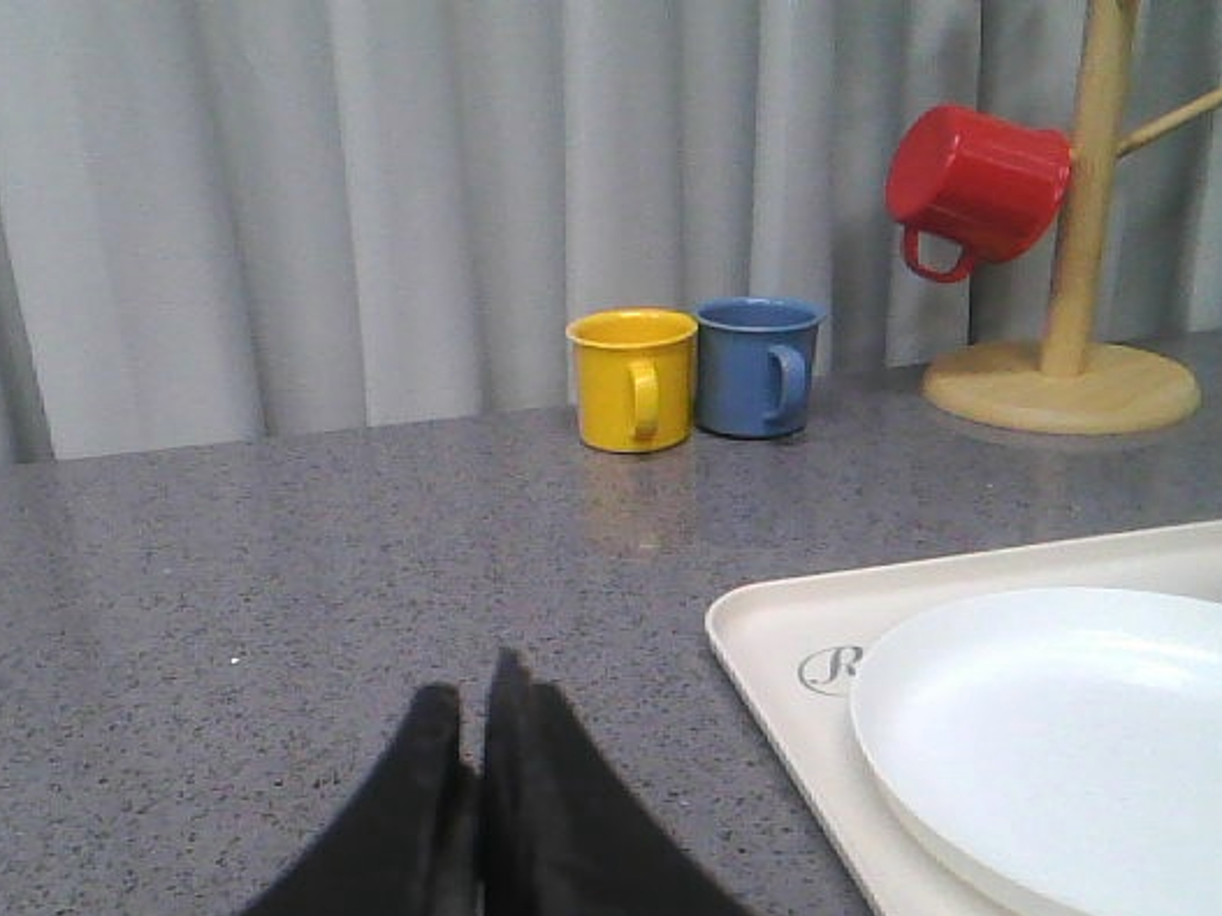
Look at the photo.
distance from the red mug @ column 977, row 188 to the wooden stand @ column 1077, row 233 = 8.9 centimeters.
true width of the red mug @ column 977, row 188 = 9.6 centimeters.
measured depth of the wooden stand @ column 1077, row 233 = 65.9 centimeters.
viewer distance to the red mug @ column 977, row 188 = 61.4 centimeters.
